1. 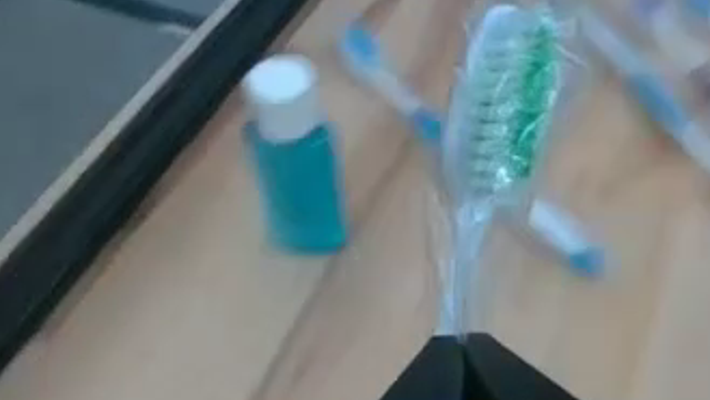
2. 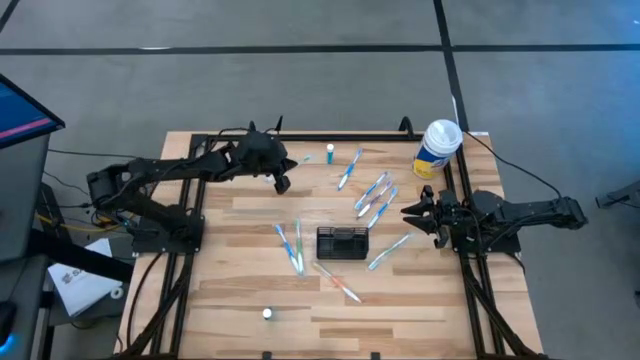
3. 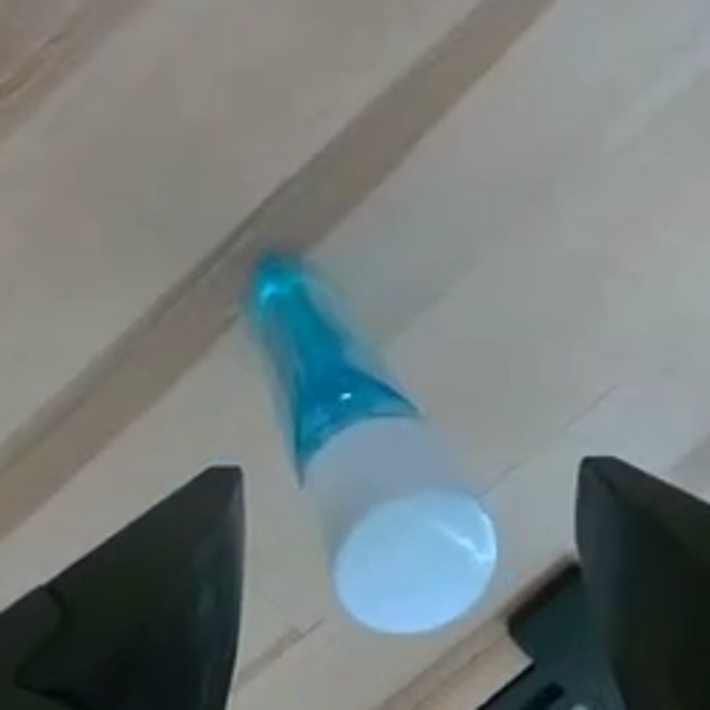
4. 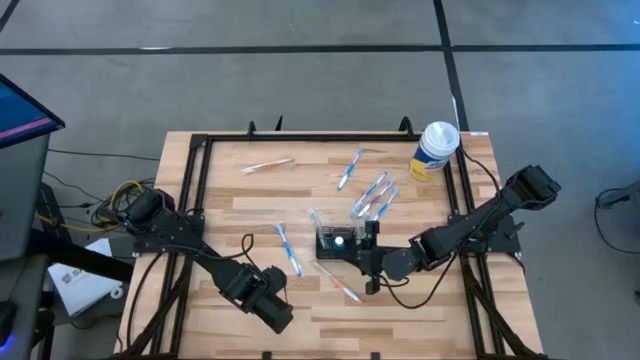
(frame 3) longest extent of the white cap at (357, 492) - 3cm
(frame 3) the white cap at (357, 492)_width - 2cm
